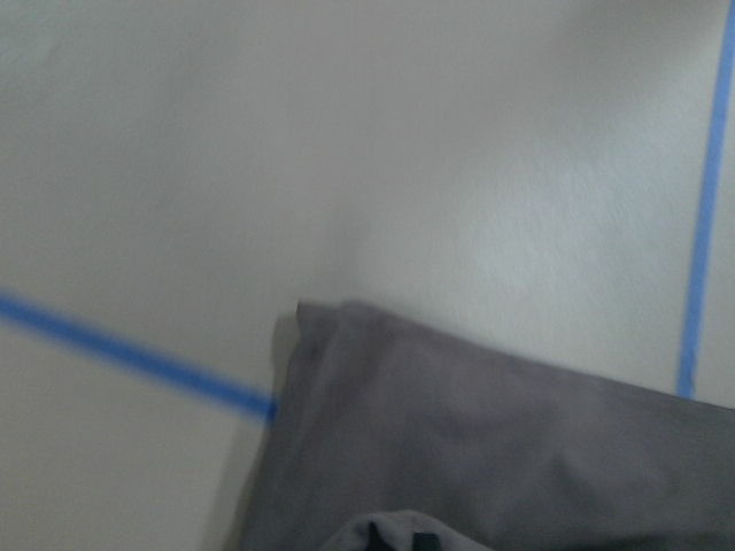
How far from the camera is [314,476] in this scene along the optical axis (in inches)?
9.77

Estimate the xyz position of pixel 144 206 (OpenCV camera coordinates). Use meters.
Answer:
(-0.111, -0.036, 0.264)

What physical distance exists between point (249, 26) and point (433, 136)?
11.9 cm

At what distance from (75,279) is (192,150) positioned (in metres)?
0.09

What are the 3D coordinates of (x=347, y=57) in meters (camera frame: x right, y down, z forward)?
(-0.012, -0.125, 0.302)

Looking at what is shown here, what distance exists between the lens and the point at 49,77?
0.27 meters

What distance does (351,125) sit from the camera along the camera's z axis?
0.29 meters

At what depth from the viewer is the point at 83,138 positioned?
266 millimetres

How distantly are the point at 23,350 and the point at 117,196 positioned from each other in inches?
3.26

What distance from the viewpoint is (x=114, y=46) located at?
280 millimetres

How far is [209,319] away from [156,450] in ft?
0.21

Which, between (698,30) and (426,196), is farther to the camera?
(698,30)

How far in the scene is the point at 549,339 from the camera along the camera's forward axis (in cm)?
28.3

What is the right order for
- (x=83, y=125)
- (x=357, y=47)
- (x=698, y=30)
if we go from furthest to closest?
1. (x=698, y=30)
2. (x=357, y=47)
3. (x=83, y=125)

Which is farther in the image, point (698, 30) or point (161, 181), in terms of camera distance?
point (698, 30)

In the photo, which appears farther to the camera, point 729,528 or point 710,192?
point 710,192

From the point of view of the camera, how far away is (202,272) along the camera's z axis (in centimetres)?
26.1

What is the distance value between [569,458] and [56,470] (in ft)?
0.79

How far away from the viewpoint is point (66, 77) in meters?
0.27

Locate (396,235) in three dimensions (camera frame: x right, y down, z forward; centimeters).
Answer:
(1.5, -2.3, 28.2)

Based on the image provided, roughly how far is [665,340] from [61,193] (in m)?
0.32

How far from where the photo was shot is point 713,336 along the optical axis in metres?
0.30

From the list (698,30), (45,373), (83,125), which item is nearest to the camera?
(45,373)
